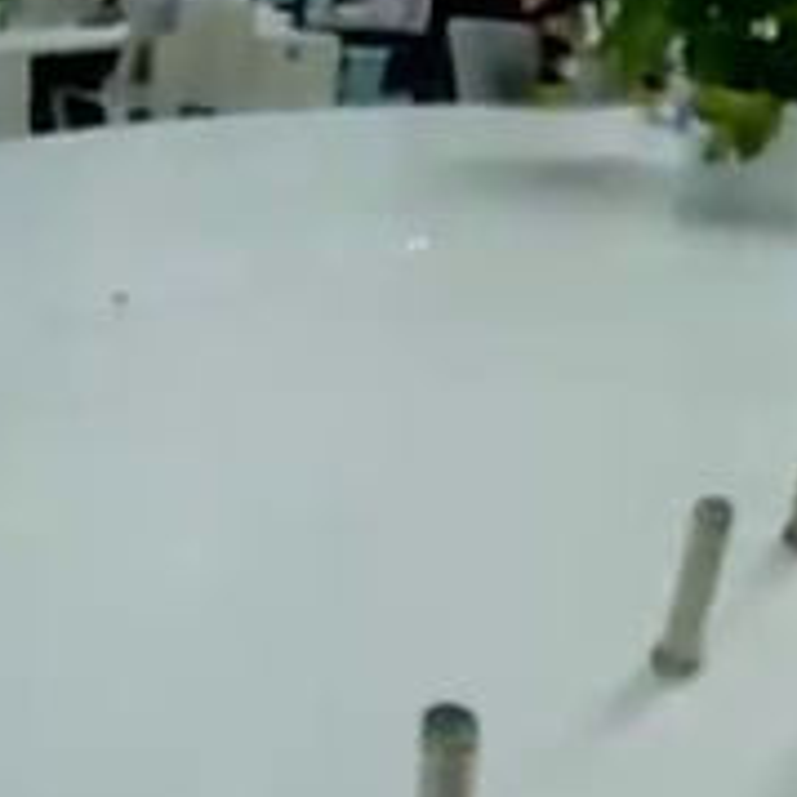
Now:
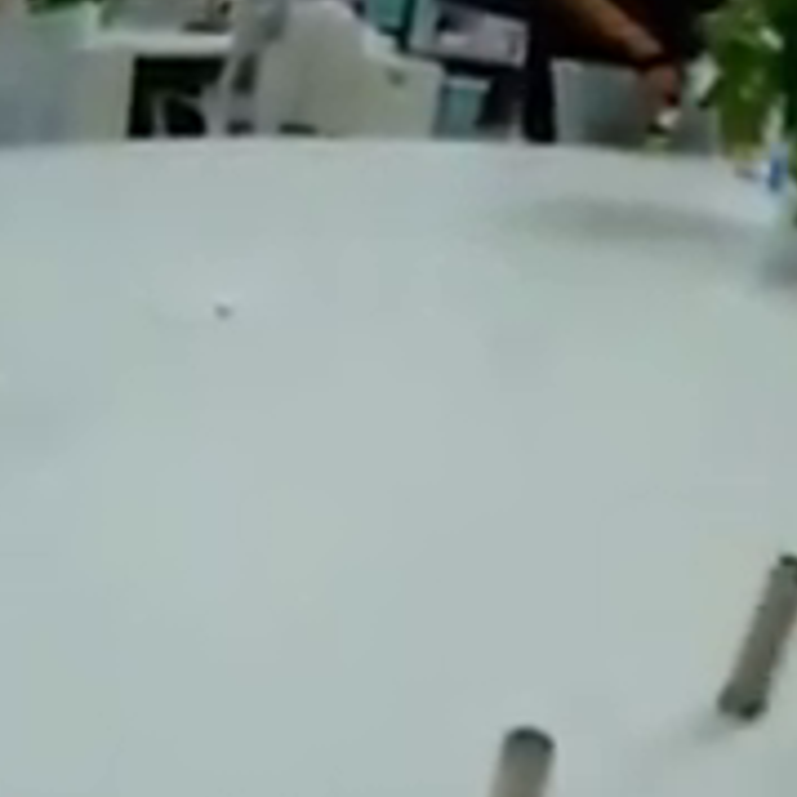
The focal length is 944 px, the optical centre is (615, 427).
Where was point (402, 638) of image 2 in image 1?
[322, 623]
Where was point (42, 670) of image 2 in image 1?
out of view
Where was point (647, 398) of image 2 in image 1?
[561, 351]
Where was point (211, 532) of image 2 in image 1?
[121, 531]
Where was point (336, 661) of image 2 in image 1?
[255, 653]
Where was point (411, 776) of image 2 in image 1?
[340, 768]
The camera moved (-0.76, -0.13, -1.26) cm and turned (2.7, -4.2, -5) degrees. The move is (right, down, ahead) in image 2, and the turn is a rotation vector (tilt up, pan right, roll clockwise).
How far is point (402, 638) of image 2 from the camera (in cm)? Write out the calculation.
Same point in image 1: (322, 623)
Lens distortion: too large to triangulate
Depth ≈ 30.0 cm
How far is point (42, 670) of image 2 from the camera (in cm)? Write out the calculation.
Same point in image 1: out of view, so can't triangulate
Depth ≈ 24.0 cm
